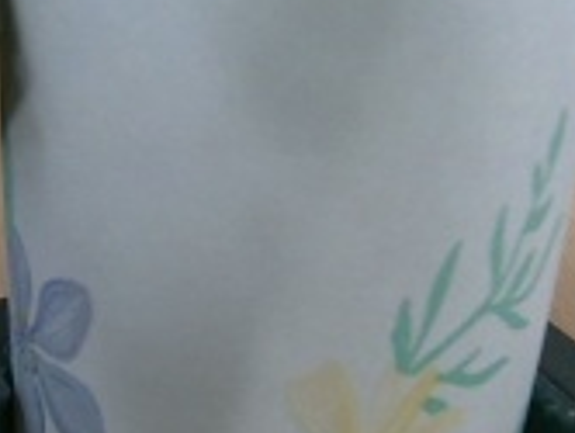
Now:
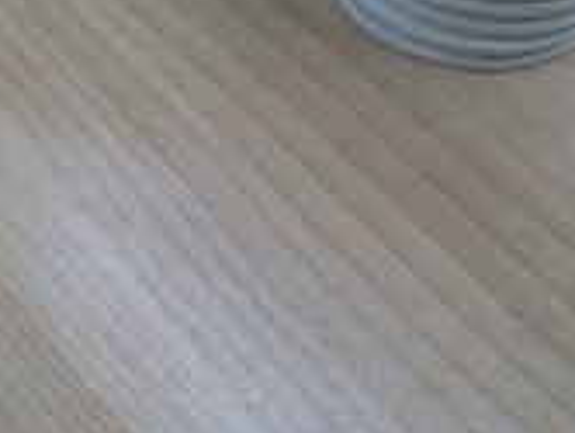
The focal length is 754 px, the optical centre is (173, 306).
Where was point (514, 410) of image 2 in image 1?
out of view
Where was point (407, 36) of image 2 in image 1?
out of view
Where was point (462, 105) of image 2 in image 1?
out of view
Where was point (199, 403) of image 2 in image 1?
out of view
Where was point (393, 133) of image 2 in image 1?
out of view
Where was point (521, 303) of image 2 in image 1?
out of view
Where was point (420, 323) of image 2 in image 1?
out of view
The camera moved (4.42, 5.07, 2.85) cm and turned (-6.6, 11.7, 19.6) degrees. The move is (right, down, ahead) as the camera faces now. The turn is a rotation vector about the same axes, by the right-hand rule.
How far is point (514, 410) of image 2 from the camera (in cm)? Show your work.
In image 1: out of view, so can't triangulate
Estimated depth ≈ 13.8 cm
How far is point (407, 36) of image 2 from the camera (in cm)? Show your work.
In image 1: out of view, so can't triangulate
Estimated depth ≈ 18.0 cm
